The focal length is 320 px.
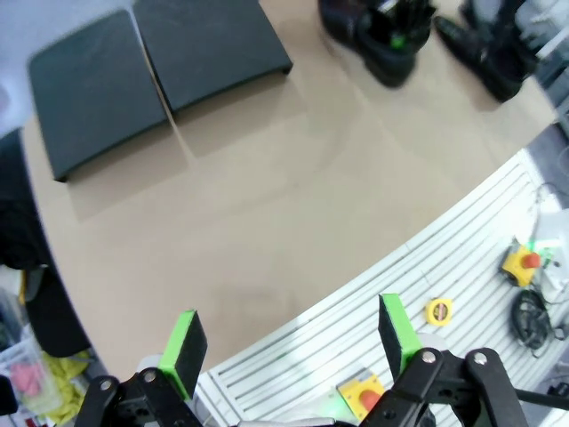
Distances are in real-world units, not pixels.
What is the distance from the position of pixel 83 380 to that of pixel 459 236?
1548mm

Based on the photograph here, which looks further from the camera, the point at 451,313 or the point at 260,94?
the point at 451,313

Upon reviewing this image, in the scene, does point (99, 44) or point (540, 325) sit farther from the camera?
point (540, 325)

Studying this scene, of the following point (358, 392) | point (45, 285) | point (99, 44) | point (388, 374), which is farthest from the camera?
point (45, 285)

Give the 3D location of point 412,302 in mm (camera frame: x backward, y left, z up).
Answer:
(-643, -270, -180)

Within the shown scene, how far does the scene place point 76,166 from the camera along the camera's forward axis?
429 millimetres

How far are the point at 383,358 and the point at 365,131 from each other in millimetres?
456

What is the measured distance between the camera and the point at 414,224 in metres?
0.530

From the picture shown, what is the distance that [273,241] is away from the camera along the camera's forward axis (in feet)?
1.636

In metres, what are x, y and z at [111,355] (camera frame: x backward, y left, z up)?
(-0.432, 0.278, -0.218)

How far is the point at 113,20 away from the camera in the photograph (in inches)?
16.95

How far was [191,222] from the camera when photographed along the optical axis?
491 millimetres

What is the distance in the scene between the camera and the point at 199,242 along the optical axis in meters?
0.486

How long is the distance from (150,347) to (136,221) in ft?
0.659

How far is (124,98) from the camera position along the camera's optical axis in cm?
43.9

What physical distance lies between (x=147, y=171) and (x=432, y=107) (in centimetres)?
55.8

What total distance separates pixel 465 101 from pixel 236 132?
1.632 feet

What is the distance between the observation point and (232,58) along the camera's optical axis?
0.477m

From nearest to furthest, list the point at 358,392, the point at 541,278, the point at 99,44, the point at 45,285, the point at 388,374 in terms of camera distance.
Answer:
1. the point at 99,44
2. the point at 358,392
3. the point at 388,374
4. the point at 541,278
5. the point at 45,285

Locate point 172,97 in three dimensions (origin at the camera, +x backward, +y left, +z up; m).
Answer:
(-0.458, 0.176, 0.189)

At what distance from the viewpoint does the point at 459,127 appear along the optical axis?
0.587 m

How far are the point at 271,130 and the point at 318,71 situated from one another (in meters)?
0.161

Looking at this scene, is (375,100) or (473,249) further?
(473,249)
